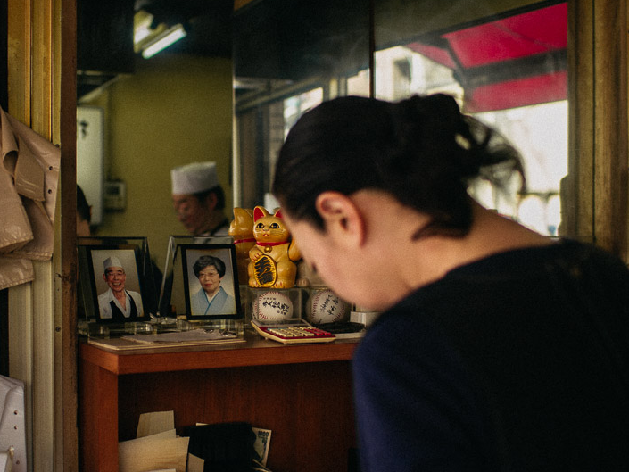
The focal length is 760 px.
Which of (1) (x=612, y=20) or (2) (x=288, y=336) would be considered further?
(1) (x=612, y=20)

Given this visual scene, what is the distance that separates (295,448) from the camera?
6.61ft

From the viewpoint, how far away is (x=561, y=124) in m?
2.84

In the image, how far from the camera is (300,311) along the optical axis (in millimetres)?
1976

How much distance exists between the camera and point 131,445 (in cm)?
172

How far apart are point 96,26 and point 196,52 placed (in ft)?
4.58

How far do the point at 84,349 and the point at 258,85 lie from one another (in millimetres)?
2270

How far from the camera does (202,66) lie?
494cm

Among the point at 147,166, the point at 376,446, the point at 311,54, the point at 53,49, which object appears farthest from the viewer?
the point at 147,166

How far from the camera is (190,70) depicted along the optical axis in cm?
492

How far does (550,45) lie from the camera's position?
116 inches

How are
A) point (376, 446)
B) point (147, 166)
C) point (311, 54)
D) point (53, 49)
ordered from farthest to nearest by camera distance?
point (147, 166) → point (311, 54) → point (53, 49) → point (376, 446)

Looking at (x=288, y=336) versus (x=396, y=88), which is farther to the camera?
(x=396, y=88)

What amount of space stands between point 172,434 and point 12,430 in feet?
1.22

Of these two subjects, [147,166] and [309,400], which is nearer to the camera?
[309,400]

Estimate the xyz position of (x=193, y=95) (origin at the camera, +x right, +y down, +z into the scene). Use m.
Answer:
(-0.78, -0.90, 4.85)

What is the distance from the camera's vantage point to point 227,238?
2135 mm

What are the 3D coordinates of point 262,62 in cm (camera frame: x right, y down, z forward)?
(-25, -84, 369)

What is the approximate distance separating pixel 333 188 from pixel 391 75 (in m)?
2.13

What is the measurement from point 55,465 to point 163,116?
3355 mm

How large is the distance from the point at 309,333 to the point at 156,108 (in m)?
3.31

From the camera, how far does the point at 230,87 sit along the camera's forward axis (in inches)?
193

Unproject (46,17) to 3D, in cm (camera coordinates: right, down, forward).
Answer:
(-62, -50, 173)
